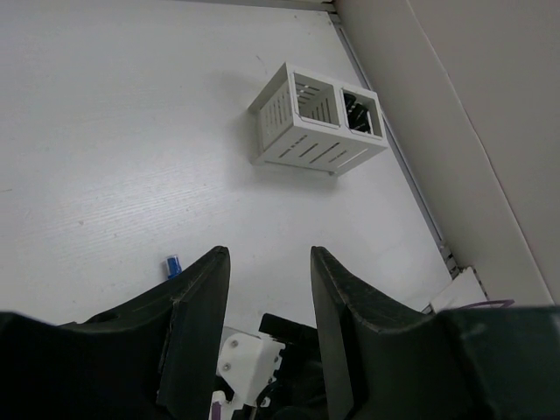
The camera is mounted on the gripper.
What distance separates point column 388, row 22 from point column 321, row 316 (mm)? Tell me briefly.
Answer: approx 842 mm
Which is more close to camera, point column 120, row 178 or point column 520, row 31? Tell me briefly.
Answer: Point column 120, row 178.
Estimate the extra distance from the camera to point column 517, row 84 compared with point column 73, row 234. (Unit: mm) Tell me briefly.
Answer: 223 mm, approximately.
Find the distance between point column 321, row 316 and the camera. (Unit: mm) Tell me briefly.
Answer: The camera is 113 mm from point column 321, row 316.
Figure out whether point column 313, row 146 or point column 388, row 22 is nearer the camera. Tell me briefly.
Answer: Going with point column 313, row 146.
